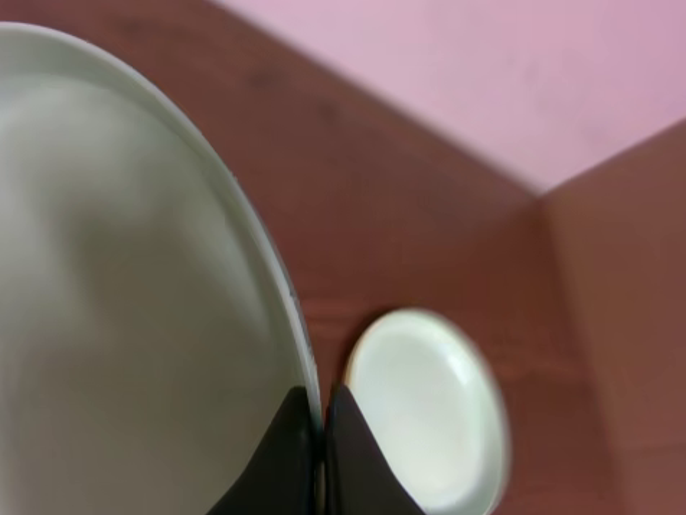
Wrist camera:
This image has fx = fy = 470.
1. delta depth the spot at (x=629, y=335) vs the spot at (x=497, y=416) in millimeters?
168 mm
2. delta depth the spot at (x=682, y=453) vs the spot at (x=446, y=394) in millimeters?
100 mm
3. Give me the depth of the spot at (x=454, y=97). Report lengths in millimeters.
640 mm
